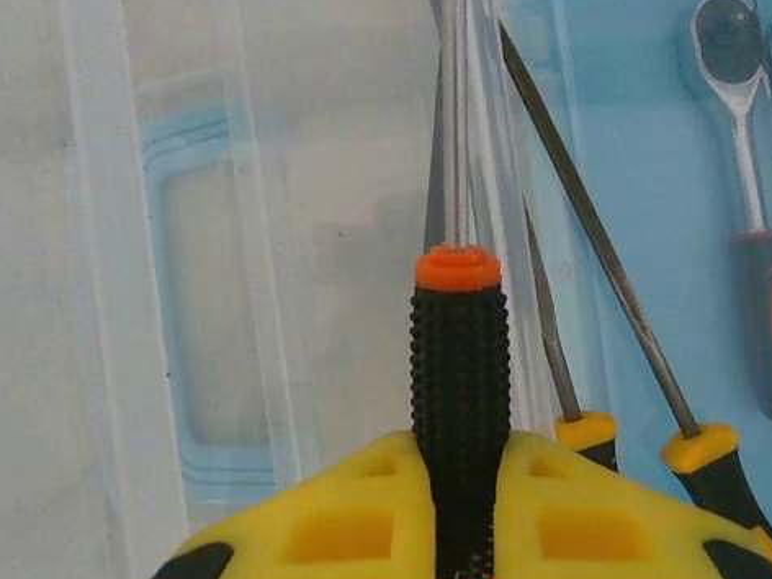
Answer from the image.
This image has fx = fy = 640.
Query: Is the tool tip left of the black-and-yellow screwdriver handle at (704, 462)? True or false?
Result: True
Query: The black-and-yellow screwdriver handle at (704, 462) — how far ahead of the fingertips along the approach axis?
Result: ~3.7 centimetres
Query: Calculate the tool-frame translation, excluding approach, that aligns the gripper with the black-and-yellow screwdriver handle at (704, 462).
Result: Right 5.3 centimetres / down 3.6 centimetres
